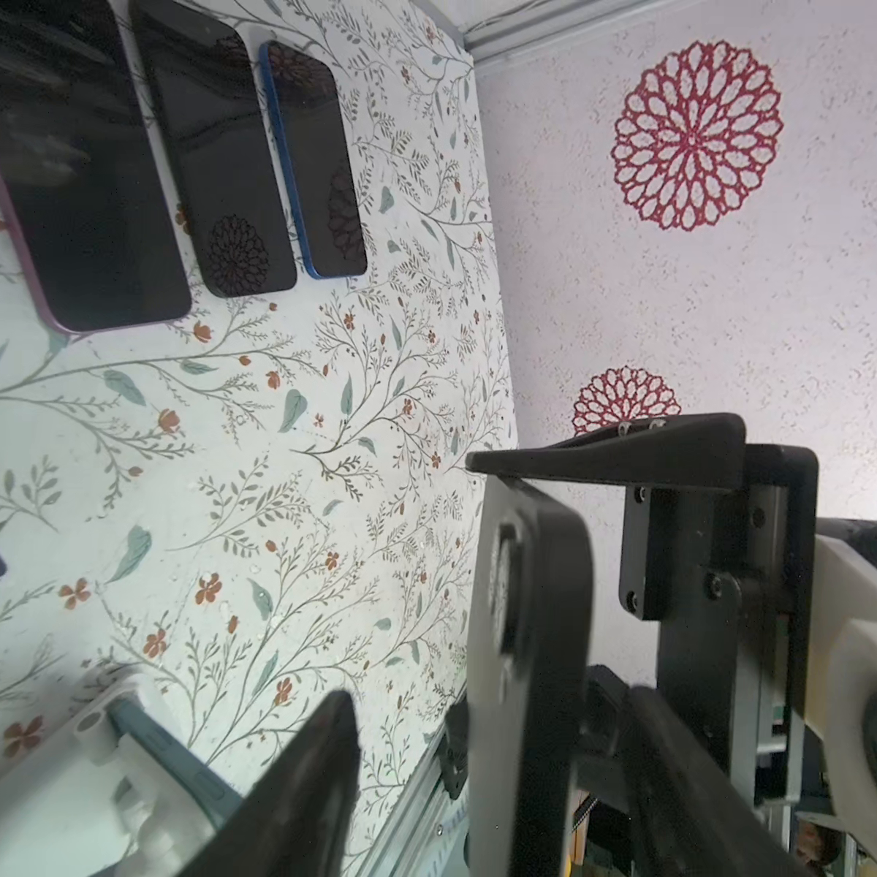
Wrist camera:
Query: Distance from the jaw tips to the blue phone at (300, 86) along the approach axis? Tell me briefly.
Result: The blue phone at (300, 86) is 36.6 cm ahead.
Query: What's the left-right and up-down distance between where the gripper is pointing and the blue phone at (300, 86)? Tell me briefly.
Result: The move is 13.5 cm left and 14.0 cm up.
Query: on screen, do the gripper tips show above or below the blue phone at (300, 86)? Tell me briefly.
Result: In the image, the gripper tips are below the blue phone at (300, 86).
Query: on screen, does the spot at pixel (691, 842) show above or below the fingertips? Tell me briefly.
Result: In the image, the spot at pixel (691, 842) is below the fingertips.
